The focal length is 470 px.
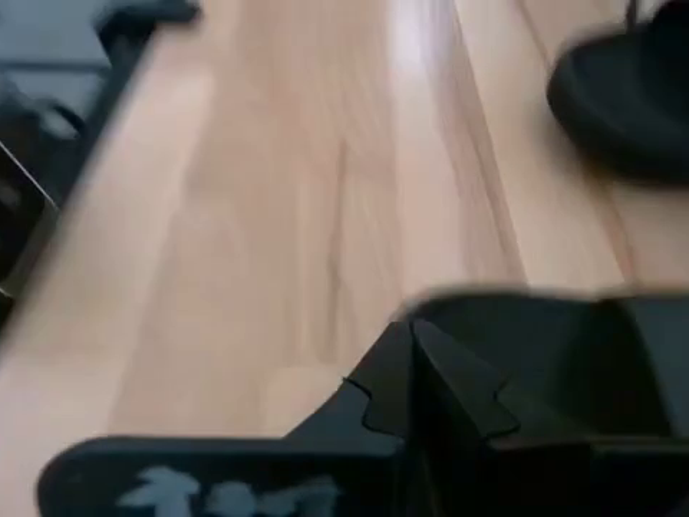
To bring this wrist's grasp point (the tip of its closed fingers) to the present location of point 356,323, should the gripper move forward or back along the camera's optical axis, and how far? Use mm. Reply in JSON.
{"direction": "forward", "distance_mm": 56}

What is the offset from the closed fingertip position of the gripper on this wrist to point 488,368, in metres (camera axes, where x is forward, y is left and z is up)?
(-0.031, -0.009, 0.000)

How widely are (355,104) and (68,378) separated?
0.17 meters

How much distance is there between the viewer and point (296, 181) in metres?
0.21

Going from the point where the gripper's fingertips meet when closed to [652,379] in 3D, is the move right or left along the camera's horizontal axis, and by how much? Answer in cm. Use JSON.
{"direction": "right", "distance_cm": 6.5}

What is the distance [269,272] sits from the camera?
7.03 inches

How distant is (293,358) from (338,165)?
94 millimetres

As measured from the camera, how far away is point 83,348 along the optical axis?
0.532 ft

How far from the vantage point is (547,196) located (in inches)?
7.77

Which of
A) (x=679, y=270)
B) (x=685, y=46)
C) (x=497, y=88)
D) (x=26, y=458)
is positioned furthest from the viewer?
(x=497, y=88)

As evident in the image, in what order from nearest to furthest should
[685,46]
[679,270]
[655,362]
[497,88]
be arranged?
[655,362] → [679,270] → [685,46] → [497,88]

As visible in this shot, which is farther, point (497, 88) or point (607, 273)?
point (497, 88)

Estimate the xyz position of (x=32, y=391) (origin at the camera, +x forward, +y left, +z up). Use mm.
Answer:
(154, 101, -43)

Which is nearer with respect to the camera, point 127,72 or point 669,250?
point 669,250

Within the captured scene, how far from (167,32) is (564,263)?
258mm

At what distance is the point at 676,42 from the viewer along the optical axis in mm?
201

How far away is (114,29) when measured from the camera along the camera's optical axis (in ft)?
0.94

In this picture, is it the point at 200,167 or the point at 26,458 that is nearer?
the point at 26,458

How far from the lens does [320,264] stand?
180 mm

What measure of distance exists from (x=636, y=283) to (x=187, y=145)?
20.1 centimetres

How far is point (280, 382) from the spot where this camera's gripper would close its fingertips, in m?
0.06

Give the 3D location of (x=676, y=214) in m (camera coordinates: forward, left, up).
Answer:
(0.189, -0.141, 0.019)

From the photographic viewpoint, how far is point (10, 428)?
14.7 cm

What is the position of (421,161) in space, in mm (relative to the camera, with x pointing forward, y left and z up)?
(212, -35, 44)

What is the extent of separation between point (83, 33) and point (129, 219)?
0.543 feet

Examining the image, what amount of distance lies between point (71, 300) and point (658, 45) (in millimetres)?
272

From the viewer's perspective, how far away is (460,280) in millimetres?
174
